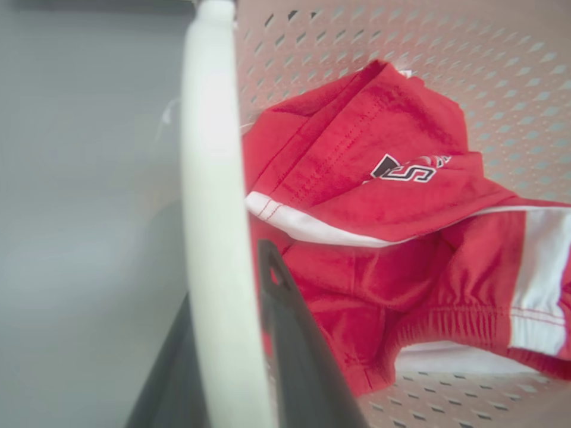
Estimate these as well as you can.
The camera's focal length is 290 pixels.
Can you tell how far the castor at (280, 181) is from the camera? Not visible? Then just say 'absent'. absent
In this picture, how far from the camera is the point at (21, 373)? 16.0 cm
In this image, is the point at (517, 376) over 8 cm away from the camera? (yes/no) Yes
Find the garment. Give the pixel, then the depth in cm. Not visible? Then just say 'absent'. (373, 178), 19.7 cm
